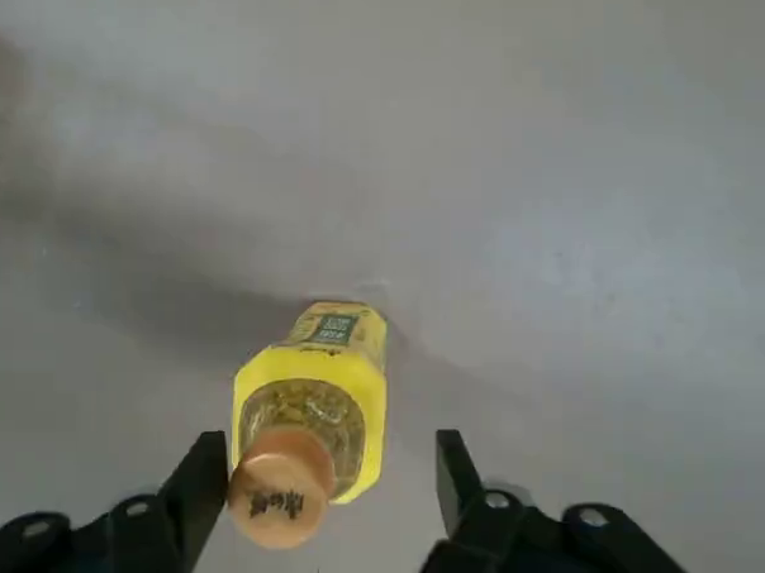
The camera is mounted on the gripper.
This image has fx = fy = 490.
How far do the arm's fingertips sit from the slim yellow plastic bottle near <317, 402>, in cm?
=> 1.6
